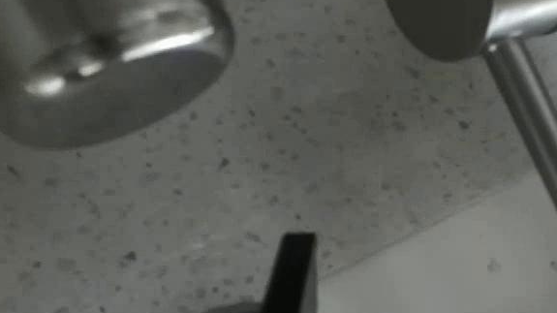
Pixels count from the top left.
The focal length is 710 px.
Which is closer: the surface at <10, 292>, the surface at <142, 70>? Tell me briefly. The surface at <142, 70>, by the look of it.
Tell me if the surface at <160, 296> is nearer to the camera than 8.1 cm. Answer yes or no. No
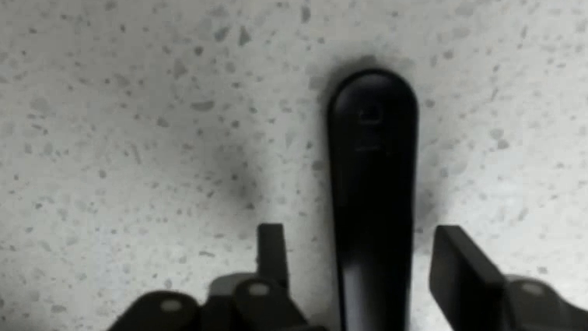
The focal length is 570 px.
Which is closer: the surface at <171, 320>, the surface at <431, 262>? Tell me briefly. The surface at <171, 320>, by the look of it.
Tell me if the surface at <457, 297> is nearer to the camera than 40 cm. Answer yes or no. Yes
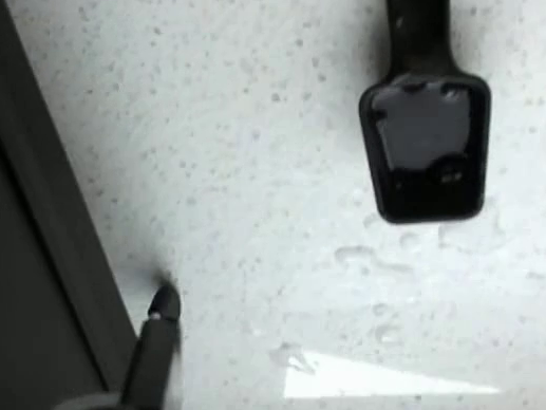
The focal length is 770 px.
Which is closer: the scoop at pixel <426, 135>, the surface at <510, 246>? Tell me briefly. The scoop at pixel <426, 135>, by the look of it.
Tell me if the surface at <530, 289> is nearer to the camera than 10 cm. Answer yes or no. No
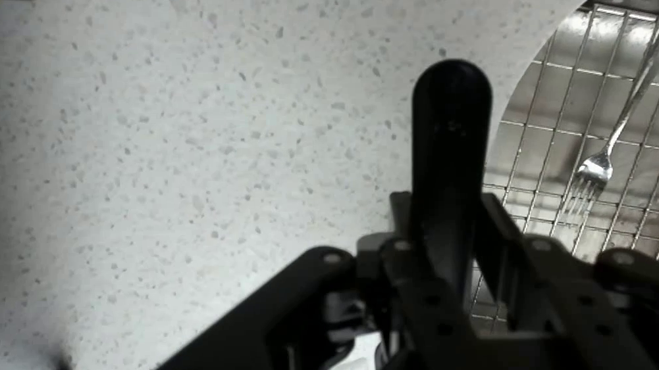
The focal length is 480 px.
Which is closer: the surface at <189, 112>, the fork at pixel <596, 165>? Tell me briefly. The surface at <189, 112>, by the look of it.
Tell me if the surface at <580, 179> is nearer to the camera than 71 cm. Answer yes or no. Yes
